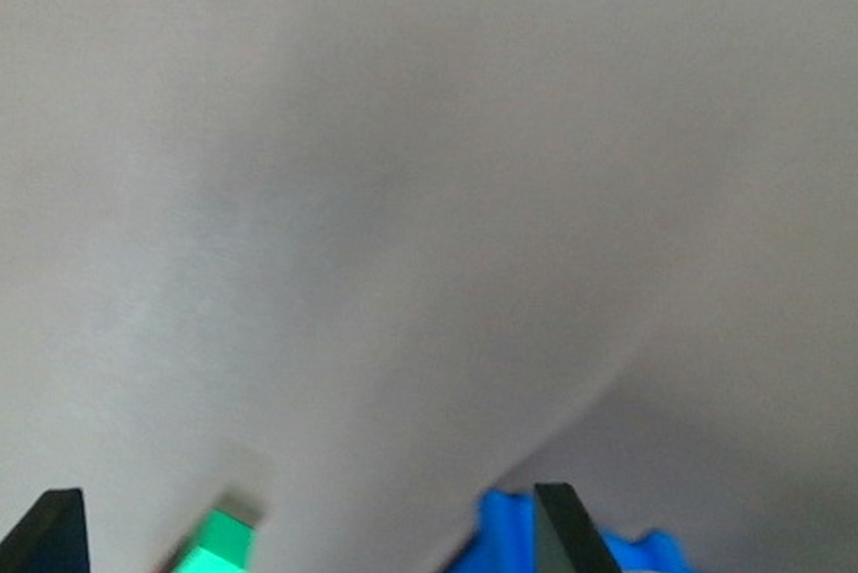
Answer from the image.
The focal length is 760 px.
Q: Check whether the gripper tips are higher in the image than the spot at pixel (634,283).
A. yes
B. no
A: B
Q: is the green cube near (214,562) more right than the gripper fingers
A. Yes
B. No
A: B
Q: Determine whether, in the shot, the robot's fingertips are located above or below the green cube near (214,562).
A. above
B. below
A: A
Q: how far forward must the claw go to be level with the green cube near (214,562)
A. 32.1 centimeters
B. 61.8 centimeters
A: A
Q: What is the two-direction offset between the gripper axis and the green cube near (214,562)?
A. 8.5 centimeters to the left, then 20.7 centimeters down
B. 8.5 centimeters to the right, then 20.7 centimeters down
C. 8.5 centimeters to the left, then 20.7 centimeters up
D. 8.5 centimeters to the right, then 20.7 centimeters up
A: A
